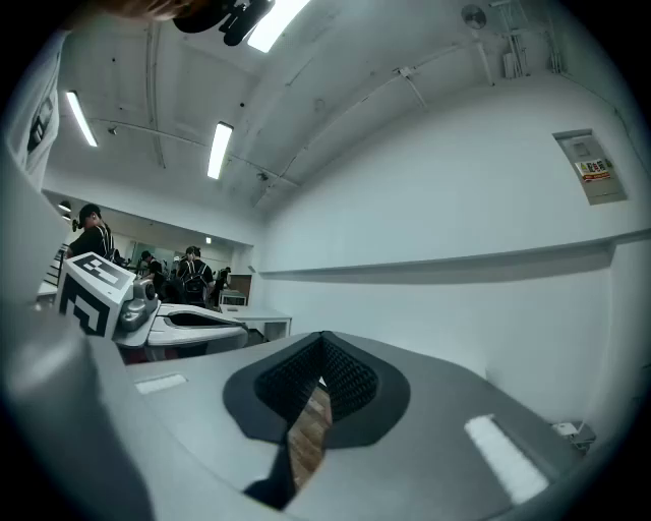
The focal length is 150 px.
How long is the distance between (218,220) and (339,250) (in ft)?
10.306

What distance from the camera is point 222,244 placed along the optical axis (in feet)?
20.597

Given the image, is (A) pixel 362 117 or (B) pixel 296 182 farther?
(B) pixel 296 182

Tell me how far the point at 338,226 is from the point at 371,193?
19.76 inches

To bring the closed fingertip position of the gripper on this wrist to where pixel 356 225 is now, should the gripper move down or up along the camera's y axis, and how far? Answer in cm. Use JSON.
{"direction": "up", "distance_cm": 37.3}

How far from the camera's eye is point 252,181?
2947mm

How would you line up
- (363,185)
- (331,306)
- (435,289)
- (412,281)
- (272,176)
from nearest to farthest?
(435,289) < (412,281) < (363,185) < (331,306) < (272,176)

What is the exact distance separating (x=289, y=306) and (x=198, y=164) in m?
3.432

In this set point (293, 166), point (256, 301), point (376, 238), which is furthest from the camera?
point (256, 301)

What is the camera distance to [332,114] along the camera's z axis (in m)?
1.502

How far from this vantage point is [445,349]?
81.9 centimetres

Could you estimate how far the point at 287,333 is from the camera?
2.195m

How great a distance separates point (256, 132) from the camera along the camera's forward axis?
1.800m

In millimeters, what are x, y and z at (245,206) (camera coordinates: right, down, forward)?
(-2080, -1328, 3567)

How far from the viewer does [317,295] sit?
1.934m

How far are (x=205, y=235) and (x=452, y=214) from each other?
4262mm

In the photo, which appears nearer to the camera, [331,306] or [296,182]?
[331,306]

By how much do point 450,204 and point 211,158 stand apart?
2852 mm

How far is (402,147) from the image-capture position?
1.216 m

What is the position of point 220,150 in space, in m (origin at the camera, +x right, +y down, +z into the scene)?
(-1.434, -1.451, 1.567)

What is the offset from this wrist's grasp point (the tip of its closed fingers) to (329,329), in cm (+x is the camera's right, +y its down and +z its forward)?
(3.4, 77.0, 156.4)

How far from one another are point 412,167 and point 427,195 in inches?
13.36

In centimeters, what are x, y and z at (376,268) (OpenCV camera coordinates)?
(47.3, 9.8, 140.3)

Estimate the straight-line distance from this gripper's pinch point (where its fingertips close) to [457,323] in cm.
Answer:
120.5

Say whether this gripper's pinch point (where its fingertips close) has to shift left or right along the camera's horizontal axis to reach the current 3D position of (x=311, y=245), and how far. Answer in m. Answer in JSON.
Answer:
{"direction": "left", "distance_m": 0.189}

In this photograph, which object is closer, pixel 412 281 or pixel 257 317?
pixel 412 281

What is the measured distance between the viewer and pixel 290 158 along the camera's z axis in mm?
2318
